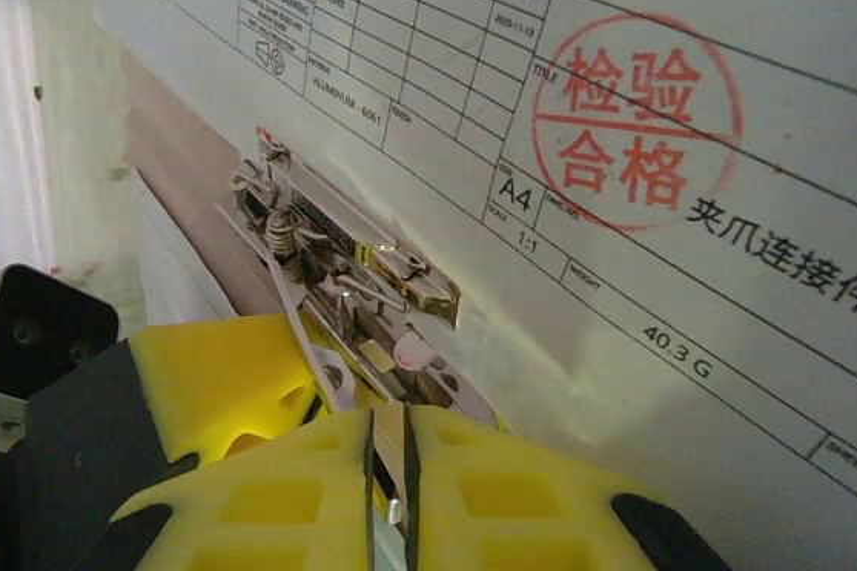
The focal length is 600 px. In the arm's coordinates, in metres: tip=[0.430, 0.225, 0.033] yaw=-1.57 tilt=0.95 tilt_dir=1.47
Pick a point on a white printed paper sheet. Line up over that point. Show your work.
White printed paper sheet: pixel (651, 3)
Going straight down, the gripper lands at: (454, 404)
Gap right in the picture: about 0.025 m
Gap up in the picture: about 0.064 m
Picture right, in the arm's axes = (cos(yaw), sin(yaw)) = (cos(-1.57), sin(-1.57)) = (0.001, -1.000)
Picture up, in the arm's axes = (-sin(yaw), cos(yaw)) = (1.000, 0.001)
Move = gap right * picture right + gap up * picture up = 0.025 * (0.001, -1.000) + 0.064 * (1.000, 0.001) = (0.064, -0.025) m
Goal = tip + move = (0.430, 0.225) + (0.064, -0.025) = (0.494, 0.200) m
Length of the move = sqrt(0.064^2 + (-0.025)^2) = 0.069 m
Lined up to begin with (within 0.02 m)? 0.069 >= 0.02, so no
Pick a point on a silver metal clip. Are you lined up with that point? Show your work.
Silver metal clip: pixel (340, 257)
Going straight down, the gripper lands at: (454, 404)
Gap right in the picture: about -0.032 m
Gap up in the picture: about 0.016 m
Picture right, in the arm's axes = (cos(yaw), sin(yaw)) = (cos(-1.57), sin(-1.57)) = (0.001, -1.000)
Picture up, in the arm's axes = (-sin(yaw), cos(yaw)) = (1.000, 0.001)
Move = gap right * picture right + gap up * picture up = -0.032 * (0.001, -1.000) + 0.016 * (1.000, 0.001) = (0.016, 0.032) m
Goal = tip + move = (0.430, 0.225) + (0.016, 0.032) = (0.446, 0.257) m
Length of the move = sqrt(0.016^2 + 0.032^2) = 0.036 m
Lined up (within 0.02 m)? 0.036 >= 0.02, so no
